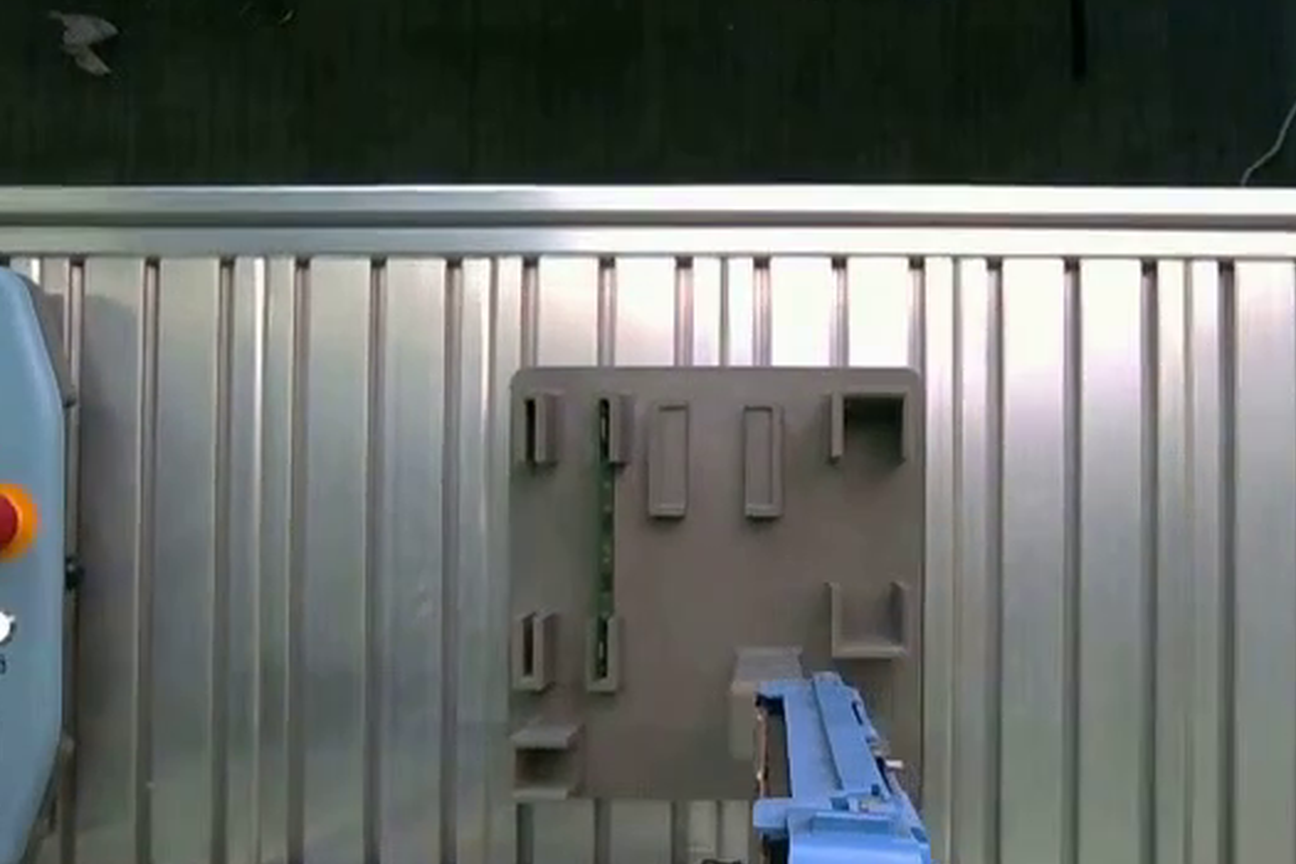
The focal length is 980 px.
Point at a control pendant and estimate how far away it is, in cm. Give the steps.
Location: (11, 610)
Endpoints: (25, 280), (25, 852)
Size in the image = 852 − 280 = 572 px
Physical size ≈ 27.4 cm
Depth = focal length × physical size / size in the image = 980 × 27.4 / 572 = 46.9 cm
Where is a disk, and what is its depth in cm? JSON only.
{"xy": [835, 843], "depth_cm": 12.6}
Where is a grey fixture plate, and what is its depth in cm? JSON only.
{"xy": [709, 573], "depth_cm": 48.6}
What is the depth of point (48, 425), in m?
0.458
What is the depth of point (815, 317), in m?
0.499
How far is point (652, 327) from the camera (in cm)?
49.8
